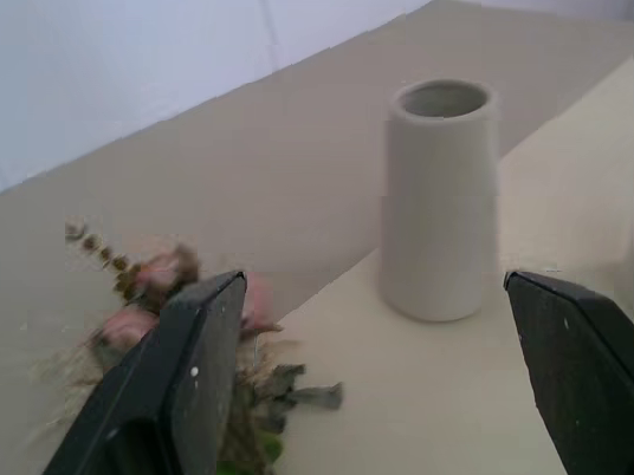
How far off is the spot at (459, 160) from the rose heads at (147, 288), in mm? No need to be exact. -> 191
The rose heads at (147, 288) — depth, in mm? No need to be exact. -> 275
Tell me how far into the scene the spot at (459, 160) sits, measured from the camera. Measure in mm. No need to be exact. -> 247
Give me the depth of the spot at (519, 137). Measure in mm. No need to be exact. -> 494
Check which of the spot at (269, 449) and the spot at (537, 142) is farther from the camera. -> spot at (537, 142)
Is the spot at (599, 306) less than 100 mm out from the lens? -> Yes.
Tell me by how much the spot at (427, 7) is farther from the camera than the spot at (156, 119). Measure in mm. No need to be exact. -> 301
